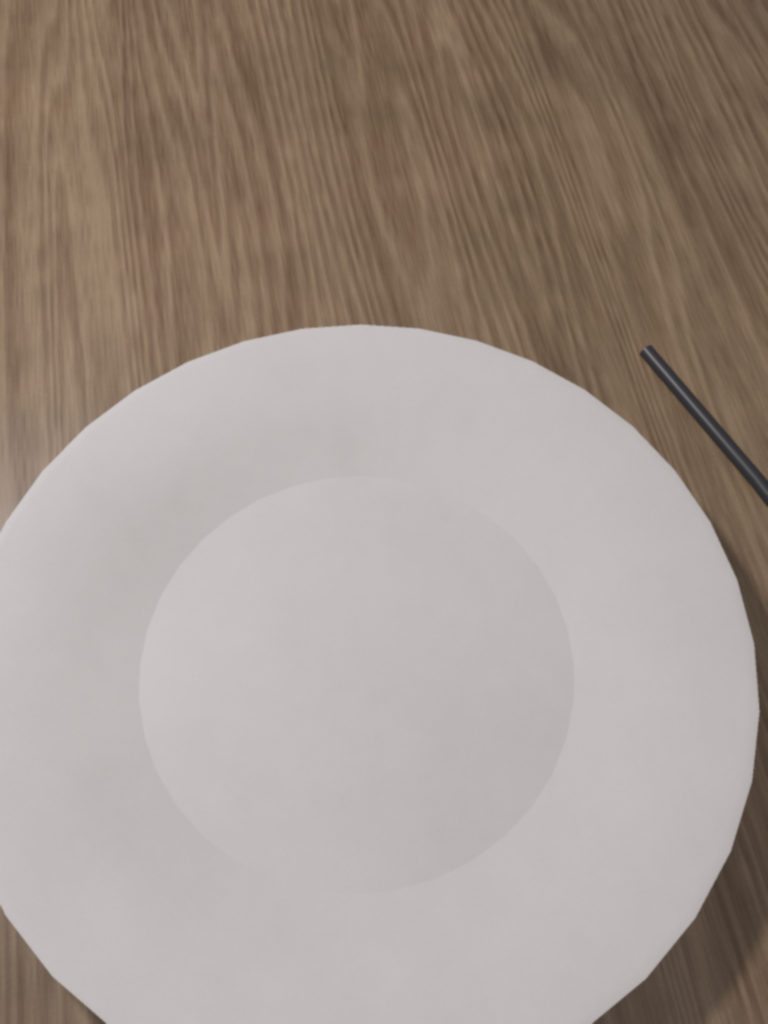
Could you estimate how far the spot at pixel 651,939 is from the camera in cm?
27.3
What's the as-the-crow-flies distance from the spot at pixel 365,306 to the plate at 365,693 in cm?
15.8
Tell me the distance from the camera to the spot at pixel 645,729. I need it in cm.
31.1
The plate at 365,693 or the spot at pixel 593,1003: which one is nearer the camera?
spot at pixel 593,1003
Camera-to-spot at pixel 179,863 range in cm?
29.8
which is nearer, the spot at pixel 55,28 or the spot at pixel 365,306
spot at pixel 365,306
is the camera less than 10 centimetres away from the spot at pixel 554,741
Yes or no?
no
